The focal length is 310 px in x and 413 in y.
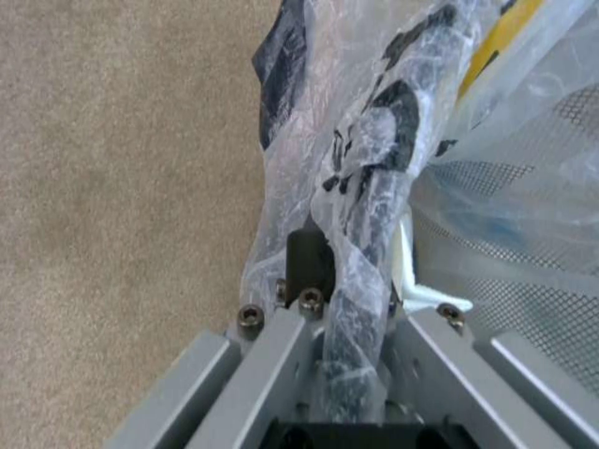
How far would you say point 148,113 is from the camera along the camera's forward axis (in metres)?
0.37

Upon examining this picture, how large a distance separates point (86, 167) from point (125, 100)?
7.6 cm

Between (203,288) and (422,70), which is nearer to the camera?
(422,70)

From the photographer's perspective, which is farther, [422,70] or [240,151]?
[240,151]

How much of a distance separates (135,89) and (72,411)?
0.29 meters

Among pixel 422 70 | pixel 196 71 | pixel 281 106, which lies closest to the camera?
pixel 422 70

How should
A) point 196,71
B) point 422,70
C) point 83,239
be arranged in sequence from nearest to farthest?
point 422,70 < point 83,239 < point 196,71

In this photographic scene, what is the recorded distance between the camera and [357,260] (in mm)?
100

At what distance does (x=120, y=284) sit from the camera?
356 mm

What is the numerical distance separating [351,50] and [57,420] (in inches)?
16.44

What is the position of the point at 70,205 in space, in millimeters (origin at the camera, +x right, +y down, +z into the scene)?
(-265, -18, 350)

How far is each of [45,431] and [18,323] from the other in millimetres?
96

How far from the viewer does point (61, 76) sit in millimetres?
356

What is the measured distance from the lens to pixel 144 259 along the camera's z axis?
36.3 cm

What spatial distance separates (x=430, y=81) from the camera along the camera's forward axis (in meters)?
0.10

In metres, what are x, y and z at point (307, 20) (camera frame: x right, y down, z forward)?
(0.006, -0.101, 0.197)

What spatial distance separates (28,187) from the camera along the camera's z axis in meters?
0.34

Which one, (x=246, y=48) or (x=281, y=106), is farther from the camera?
(x=246, y=48)

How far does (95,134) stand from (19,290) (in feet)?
0.51

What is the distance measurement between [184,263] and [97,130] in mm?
158

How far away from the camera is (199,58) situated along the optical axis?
392mm

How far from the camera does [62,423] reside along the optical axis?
1.104 ft

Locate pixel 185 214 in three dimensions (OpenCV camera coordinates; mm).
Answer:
(-140, -11, 375)
